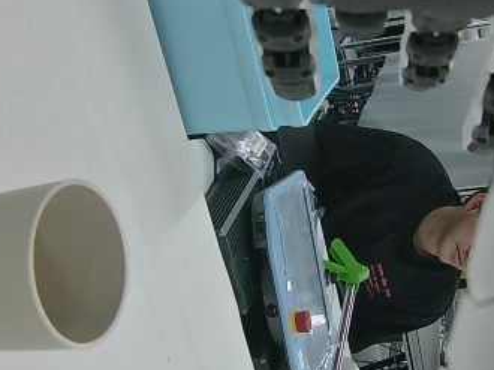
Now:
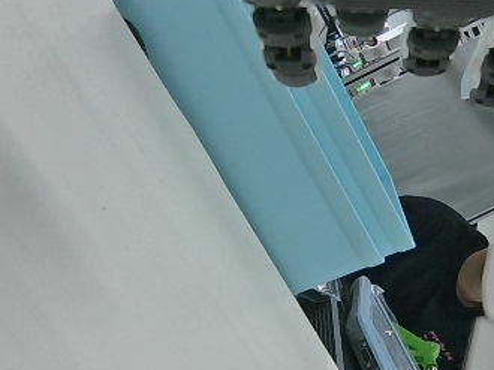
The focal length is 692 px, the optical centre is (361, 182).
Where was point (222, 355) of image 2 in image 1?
[48, 117]
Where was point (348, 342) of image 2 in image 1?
[249, 210]
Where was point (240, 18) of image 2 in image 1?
out of view
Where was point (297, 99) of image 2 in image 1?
out of view
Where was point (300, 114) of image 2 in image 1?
out of view
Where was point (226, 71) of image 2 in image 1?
out of view
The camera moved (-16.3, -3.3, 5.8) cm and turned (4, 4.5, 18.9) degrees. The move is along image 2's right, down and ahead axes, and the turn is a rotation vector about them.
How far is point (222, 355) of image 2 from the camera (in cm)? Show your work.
Match in image 1: (48, 117)
Lens distortion: small
Corrected for the turn = (48, 117) rotated by (-4, -4.5, -18.9) degrees = (-16, 281)
Parallax in x = -16 − 222 = -238 px
Pixels from centre = -16 − 361 = -377 px
Depth = (focal length × move right − pixels from centre × move ahead) / parallax = (692 × (-16.3) − (-377) × 5.8) / (-238) = (-11279.6 − (-2186.6)) / (-238) = -9093 / (-238) = 38.2 cm
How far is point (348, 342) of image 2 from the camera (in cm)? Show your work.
Match in image 1: (249, 210)
Lens distortion: small
Corrected for the turn = (249, 210) rotated by (-4, -4.5, -18.9) degrees = (216, 303)
Parallax in x = 216 − 348 = -132 px
Pixels from centre = 216 − 361 = -145 px
Depth = (focal length × move right − pixels from centre × move ahead) / parallax = (692 × (-16.3) − (-145) × 5.8) / (-132) = (-11279.6 − (-841)) / (-132) = -10438.6 / (-132) = 79.1 cm
